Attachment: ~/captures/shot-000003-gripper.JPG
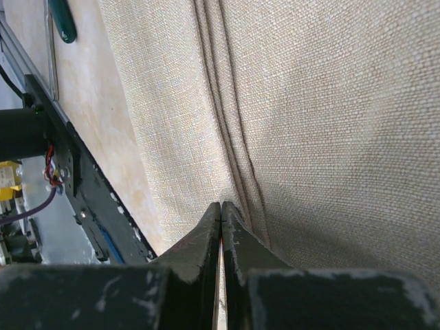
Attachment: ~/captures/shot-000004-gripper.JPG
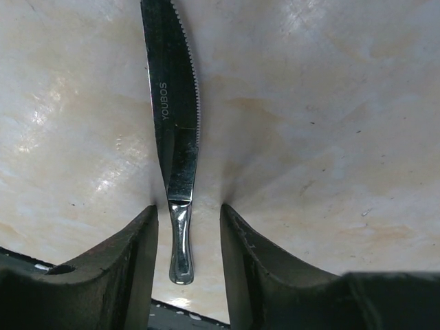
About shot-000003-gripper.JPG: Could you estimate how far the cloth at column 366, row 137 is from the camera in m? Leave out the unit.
0.090

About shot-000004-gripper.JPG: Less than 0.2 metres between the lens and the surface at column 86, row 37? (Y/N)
Y

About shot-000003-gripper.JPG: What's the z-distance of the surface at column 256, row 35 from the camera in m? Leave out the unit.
0.113

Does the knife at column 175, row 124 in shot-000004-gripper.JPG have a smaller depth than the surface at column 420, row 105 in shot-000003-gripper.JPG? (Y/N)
N

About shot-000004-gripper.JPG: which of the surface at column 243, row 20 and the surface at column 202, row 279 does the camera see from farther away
surface at column 202, row 279

